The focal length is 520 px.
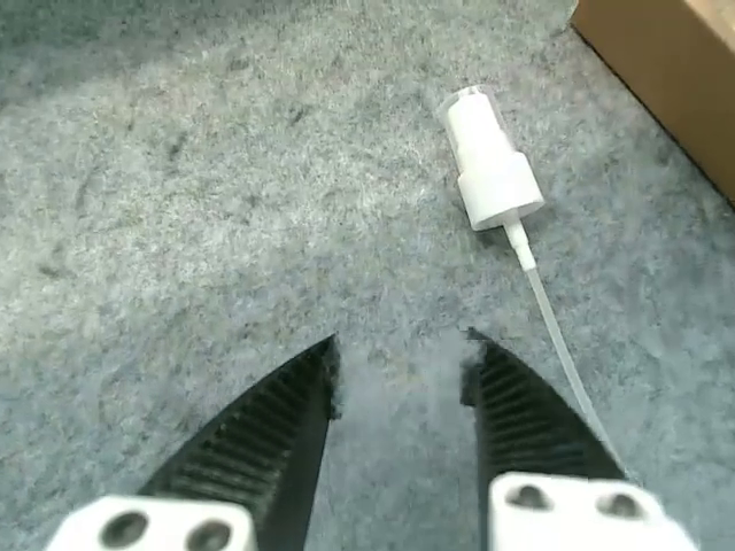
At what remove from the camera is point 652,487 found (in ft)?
0.525

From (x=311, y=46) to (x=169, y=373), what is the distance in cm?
11.6

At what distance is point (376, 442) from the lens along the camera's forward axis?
15.8 cm

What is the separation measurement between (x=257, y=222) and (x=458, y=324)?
0.236ft

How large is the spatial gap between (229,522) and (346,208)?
11.1 centimetres

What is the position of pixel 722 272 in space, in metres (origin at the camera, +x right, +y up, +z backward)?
(0.117, 0.000, -0.171)

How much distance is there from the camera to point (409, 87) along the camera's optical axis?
17.5 cm

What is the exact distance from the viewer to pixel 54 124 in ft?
0.549

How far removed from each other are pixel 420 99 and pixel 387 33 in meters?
0.026

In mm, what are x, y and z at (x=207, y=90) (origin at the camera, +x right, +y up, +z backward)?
(-53, 61, -172)

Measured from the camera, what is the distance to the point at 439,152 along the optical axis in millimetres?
172

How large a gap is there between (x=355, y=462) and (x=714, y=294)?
12.8cm

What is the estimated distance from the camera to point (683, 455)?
16.2 cm

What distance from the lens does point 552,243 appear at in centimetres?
17.0

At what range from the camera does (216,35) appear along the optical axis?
0.175 meters

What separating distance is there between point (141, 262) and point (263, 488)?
102 mm

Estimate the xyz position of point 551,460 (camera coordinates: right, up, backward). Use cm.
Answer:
(3.1, -3.1, -8.7)

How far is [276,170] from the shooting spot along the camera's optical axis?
0.169 m
